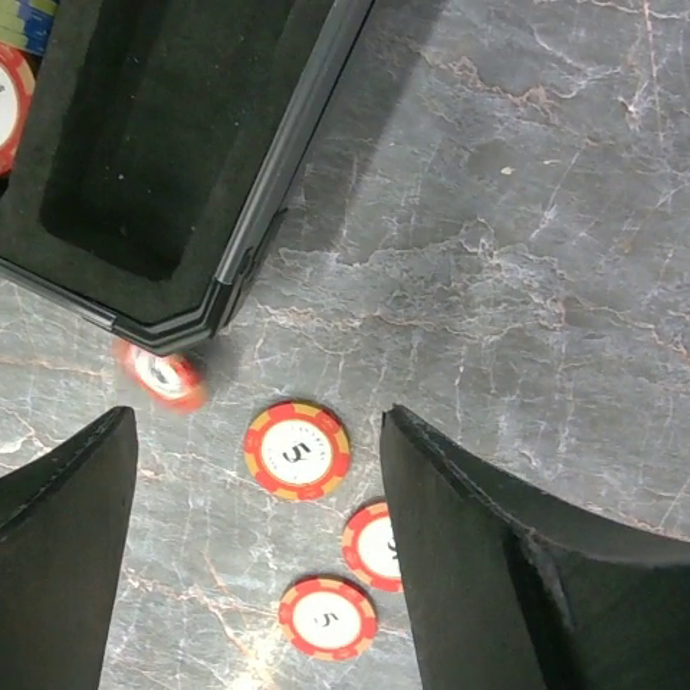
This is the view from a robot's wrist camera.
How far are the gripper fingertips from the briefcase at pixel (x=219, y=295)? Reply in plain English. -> Measured from the fingertips, the briefcase at pixel (x=219, y=295) is 3.5 cm away.
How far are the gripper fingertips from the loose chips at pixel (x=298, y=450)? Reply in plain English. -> Measured from the fingertips, the loose chips at pixel (x=298, y=450) is 8.7 cm away.
